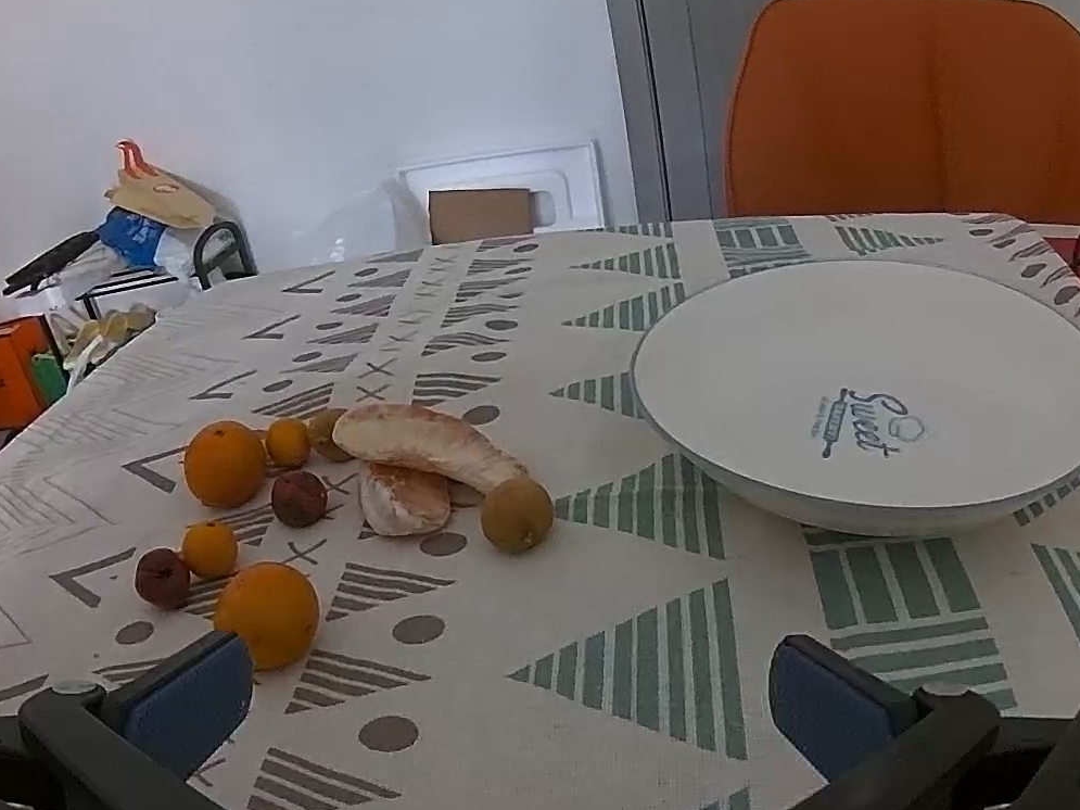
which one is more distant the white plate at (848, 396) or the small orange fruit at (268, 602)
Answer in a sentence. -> Between the small orange fruit at (268, 602) and the white plate at (848, 396), the one that lies farther from the camera is the white plate.
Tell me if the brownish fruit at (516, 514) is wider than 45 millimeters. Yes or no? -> No.
